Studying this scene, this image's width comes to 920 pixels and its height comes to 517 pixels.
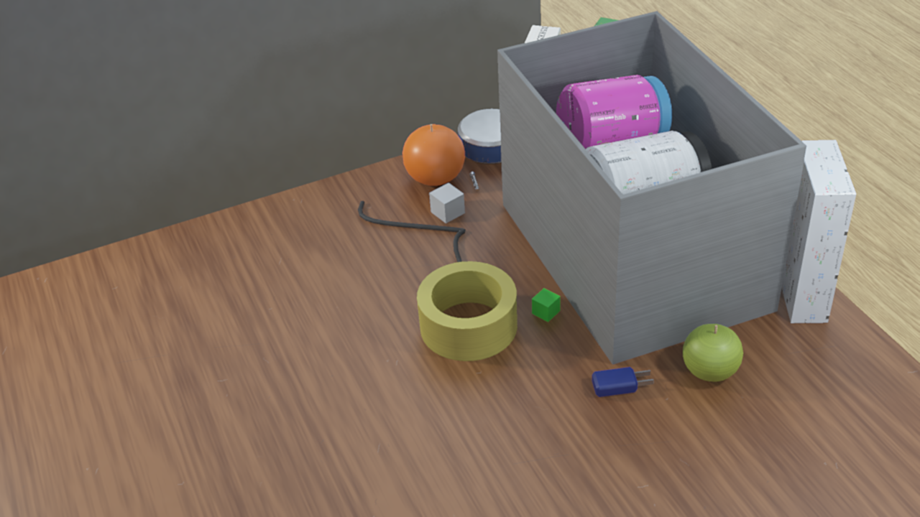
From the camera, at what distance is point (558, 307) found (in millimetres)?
1244

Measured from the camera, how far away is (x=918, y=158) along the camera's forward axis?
8.307 ft

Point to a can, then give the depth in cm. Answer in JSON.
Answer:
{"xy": [481, 136], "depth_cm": 145.5}

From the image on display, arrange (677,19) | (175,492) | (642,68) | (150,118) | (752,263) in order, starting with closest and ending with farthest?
(175,492)
(752,263)
(642,68)
(150,118)
(677,19)

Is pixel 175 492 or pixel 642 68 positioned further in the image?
pixel 642 68

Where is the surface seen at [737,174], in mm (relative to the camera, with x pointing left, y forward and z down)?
(-265, 1078, -81)

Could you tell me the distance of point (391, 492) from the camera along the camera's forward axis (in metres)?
1.07

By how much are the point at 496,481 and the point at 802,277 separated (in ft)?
1.27

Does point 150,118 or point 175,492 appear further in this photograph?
point 150,118

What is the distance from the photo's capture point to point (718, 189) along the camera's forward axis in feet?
3.55

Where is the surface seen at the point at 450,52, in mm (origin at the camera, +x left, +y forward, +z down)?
(15, 1745, -320)

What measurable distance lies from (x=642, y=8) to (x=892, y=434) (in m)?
2.20

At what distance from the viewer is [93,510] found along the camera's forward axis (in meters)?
1.07

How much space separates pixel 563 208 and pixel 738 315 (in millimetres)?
222

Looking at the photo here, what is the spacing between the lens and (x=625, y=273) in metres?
1.10

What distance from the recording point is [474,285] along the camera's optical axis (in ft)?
4.10

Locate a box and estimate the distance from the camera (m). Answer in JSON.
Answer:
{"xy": [818, 233], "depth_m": 1.134}

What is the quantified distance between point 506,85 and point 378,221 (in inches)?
9.60

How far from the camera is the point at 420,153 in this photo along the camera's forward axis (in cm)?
139.2
